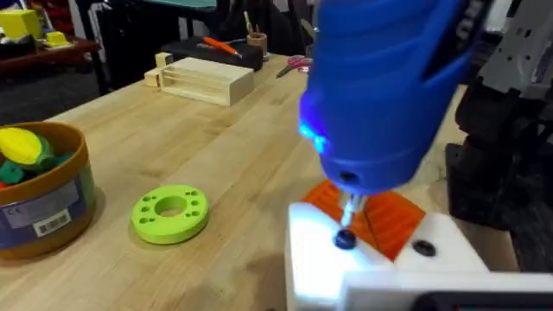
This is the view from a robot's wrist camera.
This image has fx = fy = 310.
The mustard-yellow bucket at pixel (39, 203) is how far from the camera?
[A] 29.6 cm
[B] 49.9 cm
[A] 29.6 cm

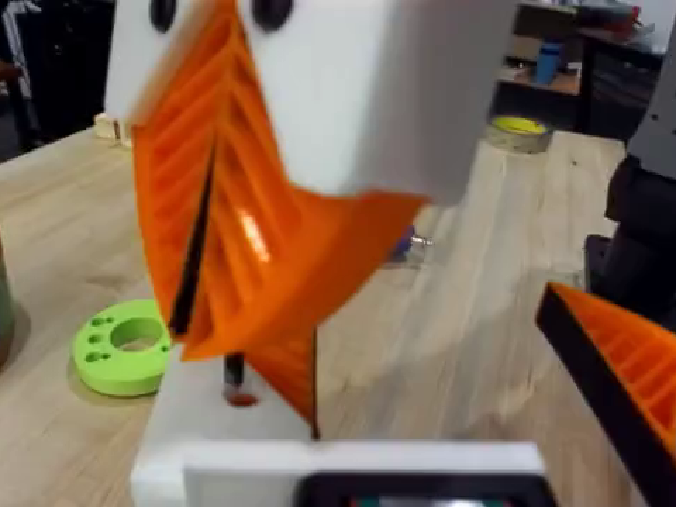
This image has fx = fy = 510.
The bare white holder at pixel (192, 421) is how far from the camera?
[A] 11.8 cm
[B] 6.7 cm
[A] 11.8 cm

